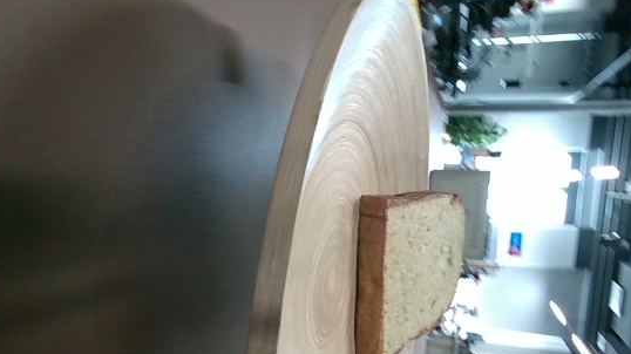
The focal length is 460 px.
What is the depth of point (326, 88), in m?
0.14
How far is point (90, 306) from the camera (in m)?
0.17
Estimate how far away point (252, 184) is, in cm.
28.7
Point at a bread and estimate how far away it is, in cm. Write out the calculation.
Pixel: (409, 249)
Endpoints: (407, 341), (412, 194)
Apparent size = √((412 - 407)² + (341 - 194)²) = 147 px
True size ≈ 10.5 cm
Depth = focal length × true size / apparent size = 460 × 10.5 / 147 = 32.9 cm
